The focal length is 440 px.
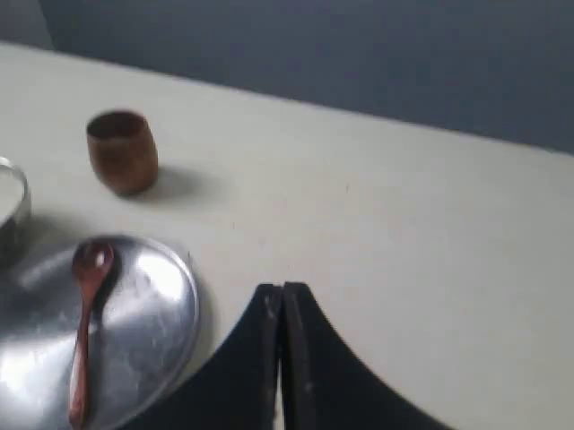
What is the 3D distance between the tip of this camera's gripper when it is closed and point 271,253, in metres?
0.35

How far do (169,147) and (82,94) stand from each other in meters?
0.21

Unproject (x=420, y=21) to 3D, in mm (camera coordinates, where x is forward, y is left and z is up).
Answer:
(757, -229, 298)

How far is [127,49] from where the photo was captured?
101.6cm

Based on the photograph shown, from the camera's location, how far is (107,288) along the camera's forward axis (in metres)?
0.43

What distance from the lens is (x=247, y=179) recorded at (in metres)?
0.56

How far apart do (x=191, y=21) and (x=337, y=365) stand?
93.5cm

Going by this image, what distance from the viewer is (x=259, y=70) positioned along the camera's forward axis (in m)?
0.92

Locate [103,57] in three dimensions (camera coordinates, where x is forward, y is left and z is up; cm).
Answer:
(106.4, 43.4, 33.3)

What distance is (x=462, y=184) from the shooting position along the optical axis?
0.57 meters

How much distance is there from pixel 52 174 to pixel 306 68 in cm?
51.6

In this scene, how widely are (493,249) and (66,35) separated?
3.411 feet

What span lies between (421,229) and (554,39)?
0.45 m

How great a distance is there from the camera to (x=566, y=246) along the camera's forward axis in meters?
0.50

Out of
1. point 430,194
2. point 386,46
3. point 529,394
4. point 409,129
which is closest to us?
point 529,394

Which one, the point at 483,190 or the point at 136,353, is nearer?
the point at 136,353

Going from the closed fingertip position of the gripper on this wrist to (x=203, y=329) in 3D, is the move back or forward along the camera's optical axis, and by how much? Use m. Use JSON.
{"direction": "forward", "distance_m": 0.283}

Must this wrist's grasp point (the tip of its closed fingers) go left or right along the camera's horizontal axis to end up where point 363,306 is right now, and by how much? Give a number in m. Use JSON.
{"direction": "right", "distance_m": 0.076}

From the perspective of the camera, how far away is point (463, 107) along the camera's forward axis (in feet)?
2.71

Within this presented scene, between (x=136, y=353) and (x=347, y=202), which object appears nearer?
(x=136, y=353)

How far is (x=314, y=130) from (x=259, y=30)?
12.58 inches

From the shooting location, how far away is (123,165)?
1.605 feet

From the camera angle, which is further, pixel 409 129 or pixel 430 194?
pixel 409 129

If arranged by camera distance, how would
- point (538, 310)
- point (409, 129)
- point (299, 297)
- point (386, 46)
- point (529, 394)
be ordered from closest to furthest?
point (299, 297), point (529, 394), point (538, 310), point (409, 129), point (386, 46)

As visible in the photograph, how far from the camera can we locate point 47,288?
16.65 inches

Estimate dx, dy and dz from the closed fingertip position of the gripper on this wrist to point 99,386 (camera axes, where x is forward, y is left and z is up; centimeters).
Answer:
(23.8, 14.9, -12.0)

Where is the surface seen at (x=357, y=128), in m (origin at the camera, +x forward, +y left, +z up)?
(0.664, -0.108, 0.103)
